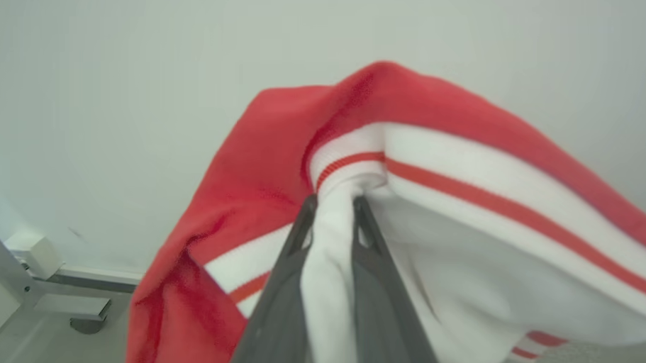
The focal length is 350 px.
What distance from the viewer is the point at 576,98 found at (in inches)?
14.79

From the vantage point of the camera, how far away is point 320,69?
1.363ft

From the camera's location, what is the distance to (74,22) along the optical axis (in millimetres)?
444

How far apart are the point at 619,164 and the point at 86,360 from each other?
0.953 metres

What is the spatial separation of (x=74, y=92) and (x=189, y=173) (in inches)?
7.79

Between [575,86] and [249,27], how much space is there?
1.225ft

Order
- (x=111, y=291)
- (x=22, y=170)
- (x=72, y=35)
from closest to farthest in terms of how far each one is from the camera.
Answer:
(x=72, y=35), (x=22, y=170), (x=111, y=291)

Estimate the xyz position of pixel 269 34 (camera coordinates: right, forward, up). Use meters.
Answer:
(-0.063, 0.407, 0.172)

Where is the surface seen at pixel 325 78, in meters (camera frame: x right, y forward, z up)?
(0.003, 0.421, 0.125)

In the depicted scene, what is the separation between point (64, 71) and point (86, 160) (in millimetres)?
145

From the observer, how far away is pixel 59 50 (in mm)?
468

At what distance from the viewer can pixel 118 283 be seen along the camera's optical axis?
0.713 m

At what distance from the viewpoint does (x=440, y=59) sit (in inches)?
15.14

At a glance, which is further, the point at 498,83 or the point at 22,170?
the point at 22,170

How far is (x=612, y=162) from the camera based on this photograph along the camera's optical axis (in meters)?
0.402

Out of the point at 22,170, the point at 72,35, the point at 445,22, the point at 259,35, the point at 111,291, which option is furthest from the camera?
the point at 111,291

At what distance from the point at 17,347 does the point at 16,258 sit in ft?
0.571

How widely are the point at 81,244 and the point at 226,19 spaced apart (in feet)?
1.821

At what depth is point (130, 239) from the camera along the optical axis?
0.641 meters

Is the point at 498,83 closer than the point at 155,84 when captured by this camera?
Yes

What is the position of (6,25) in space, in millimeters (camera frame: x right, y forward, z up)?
(-435, 463, 215)

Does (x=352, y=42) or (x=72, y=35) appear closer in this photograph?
(x=352, y=42)

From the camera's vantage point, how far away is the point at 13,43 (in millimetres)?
475
